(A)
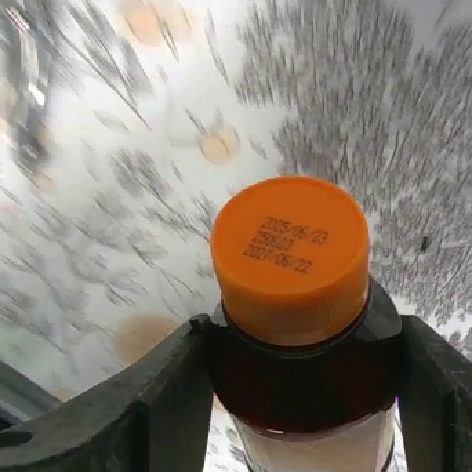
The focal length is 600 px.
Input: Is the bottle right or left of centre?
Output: right
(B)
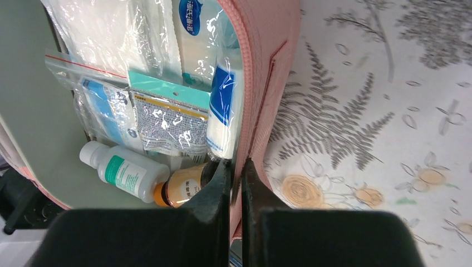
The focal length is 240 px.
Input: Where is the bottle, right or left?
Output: left
